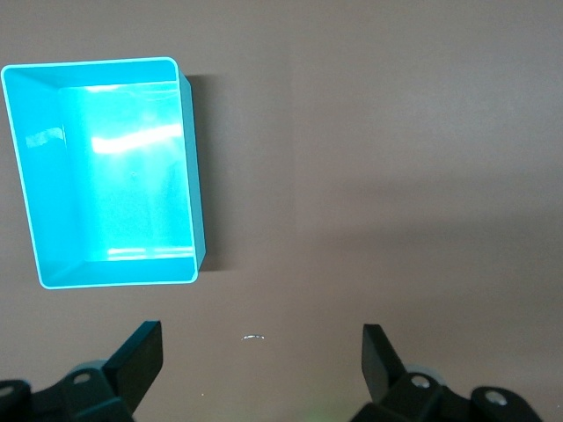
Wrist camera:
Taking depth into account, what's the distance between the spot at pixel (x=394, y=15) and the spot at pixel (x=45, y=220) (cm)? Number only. 63.3
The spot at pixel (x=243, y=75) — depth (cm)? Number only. 55.5
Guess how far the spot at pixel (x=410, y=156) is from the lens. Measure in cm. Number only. 58.0
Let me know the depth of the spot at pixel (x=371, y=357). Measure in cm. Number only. 13.4
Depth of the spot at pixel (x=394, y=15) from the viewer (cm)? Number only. 53.9
